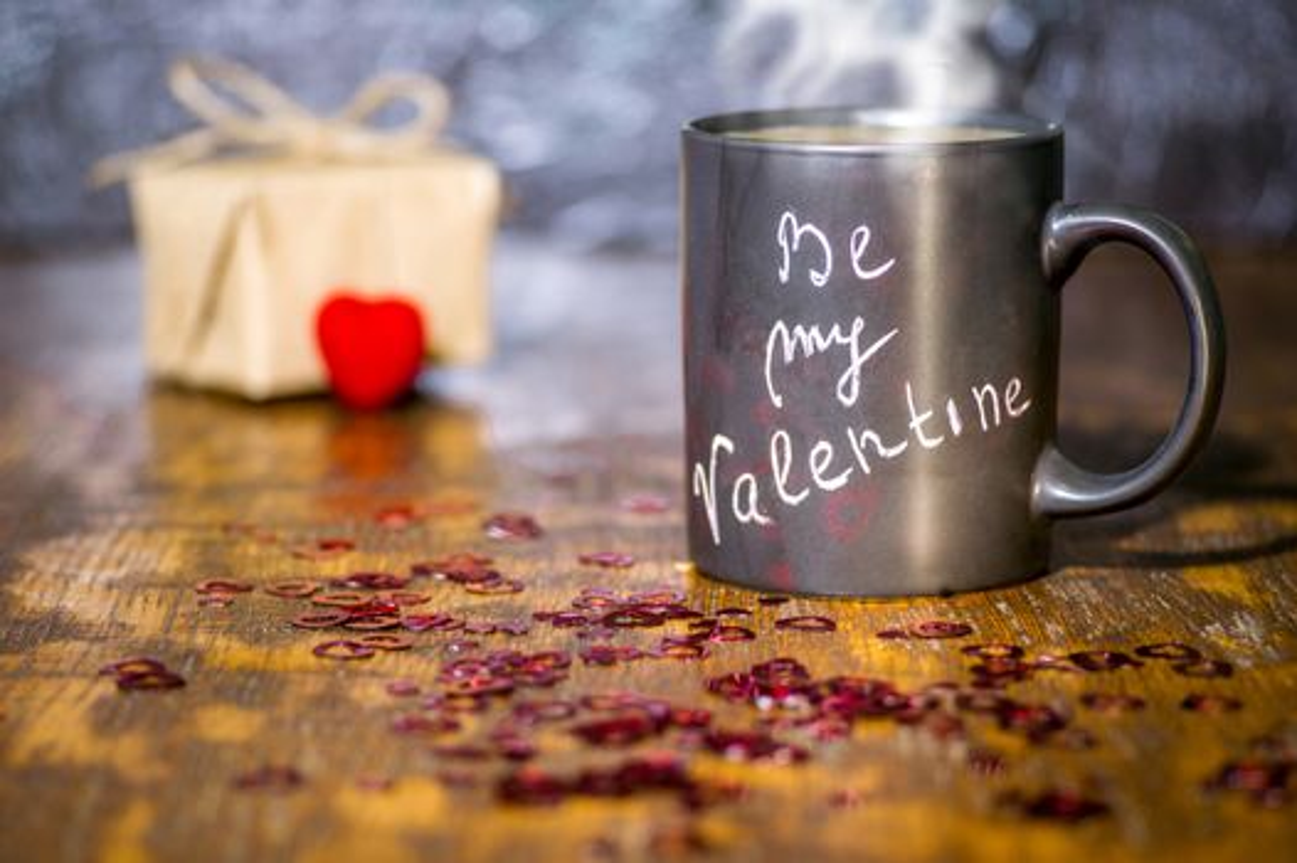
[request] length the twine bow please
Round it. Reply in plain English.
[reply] I'd guess 0.11 m.
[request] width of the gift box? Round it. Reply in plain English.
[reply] Something like 0.11 m.
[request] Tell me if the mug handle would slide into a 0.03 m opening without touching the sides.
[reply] no
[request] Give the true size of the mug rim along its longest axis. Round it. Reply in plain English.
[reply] 0.09 m end to end.
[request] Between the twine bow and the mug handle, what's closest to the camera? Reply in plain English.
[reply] The mug handle is the nearer one.
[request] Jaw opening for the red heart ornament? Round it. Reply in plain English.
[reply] Looks like 0.03 m.
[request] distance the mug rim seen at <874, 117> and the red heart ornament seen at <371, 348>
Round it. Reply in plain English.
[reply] 0.22 m or so.
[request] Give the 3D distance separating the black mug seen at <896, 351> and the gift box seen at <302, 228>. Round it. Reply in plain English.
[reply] I'd say 0.30 m.
